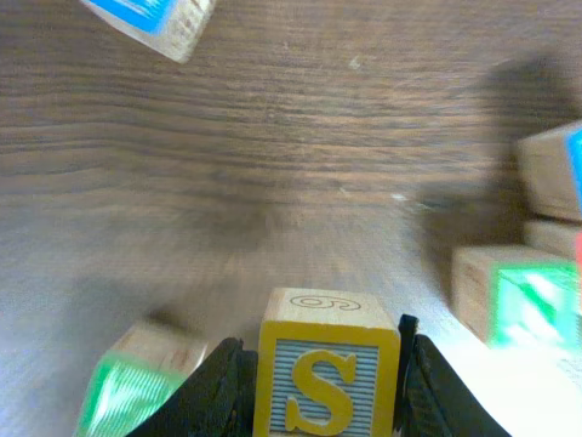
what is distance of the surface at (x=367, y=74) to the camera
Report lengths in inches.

It's 6 in away.

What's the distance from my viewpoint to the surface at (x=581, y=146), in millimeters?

Depth: 121 mm.

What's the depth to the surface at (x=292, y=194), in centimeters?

Maybe 16 cm.

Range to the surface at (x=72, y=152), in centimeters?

15 cm.

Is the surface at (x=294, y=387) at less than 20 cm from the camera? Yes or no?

Yes.

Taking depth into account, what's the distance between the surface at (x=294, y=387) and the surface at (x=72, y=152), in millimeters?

Approximately 128 mm.

